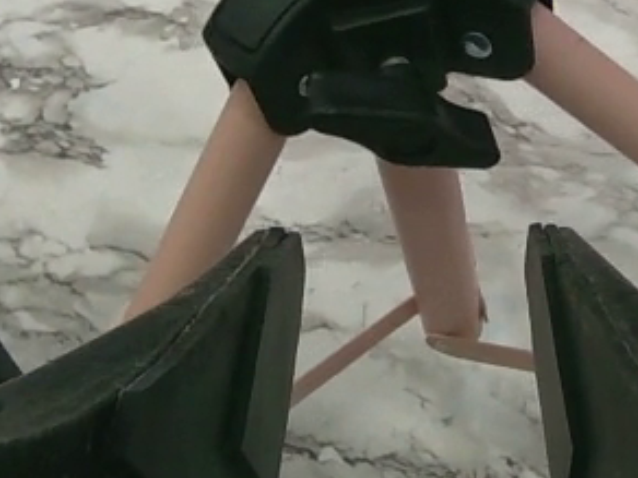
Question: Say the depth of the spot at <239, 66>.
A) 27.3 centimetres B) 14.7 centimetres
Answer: B

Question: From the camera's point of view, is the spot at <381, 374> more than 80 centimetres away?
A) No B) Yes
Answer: A

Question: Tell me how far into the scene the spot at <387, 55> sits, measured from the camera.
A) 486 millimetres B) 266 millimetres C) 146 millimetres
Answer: C

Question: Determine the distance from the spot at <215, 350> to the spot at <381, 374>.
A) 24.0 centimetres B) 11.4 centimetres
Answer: A

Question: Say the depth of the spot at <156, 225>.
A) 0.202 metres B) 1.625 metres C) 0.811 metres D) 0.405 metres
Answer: D

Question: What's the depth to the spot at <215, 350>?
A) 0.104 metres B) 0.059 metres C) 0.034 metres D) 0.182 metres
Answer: A

